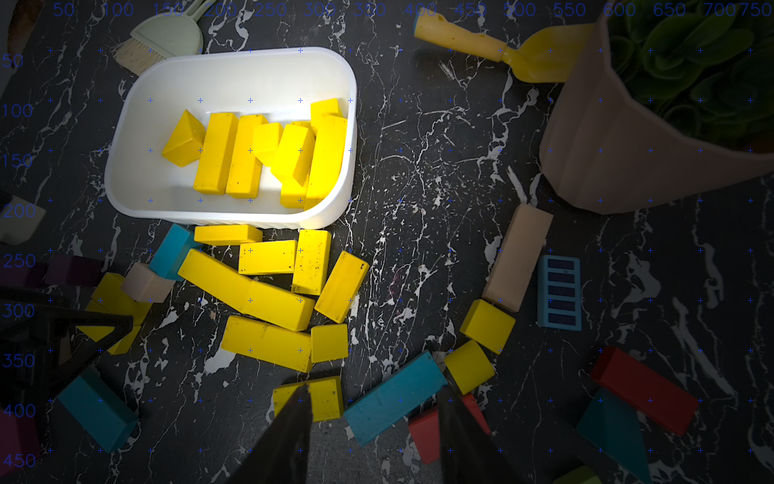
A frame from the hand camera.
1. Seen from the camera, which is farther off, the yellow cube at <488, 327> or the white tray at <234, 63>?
white tray
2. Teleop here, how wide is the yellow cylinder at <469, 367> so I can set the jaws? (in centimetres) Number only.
3.1
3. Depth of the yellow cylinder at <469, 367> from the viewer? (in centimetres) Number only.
21.7
